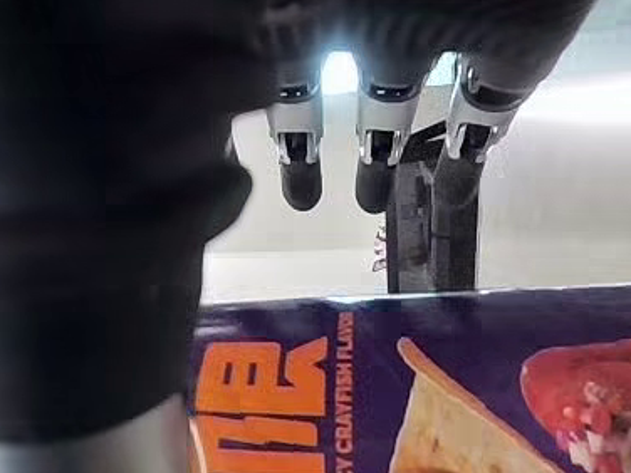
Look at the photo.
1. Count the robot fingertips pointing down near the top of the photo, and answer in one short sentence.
There are three robot fingertips.
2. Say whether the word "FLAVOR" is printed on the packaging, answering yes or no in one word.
Yes
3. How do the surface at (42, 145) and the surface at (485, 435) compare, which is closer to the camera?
surface at (42, 145)
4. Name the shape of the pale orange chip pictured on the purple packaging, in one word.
Triangular
